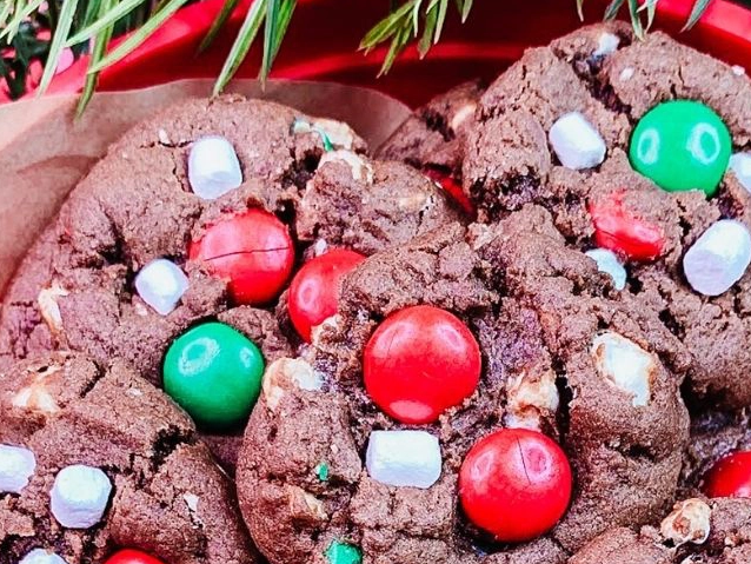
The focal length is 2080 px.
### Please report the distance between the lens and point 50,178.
27.0 cm

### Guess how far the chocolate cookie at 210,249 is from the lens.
25.6 cm

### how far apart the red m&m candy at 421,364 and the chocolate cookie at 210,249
3.6 cm

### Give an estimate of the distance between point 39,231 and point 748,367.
9.4 cm

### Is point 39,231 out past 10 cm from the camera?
yes

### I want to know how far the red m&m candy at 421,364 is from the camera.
23.6 cm

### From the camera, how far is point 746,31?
26.2 cm

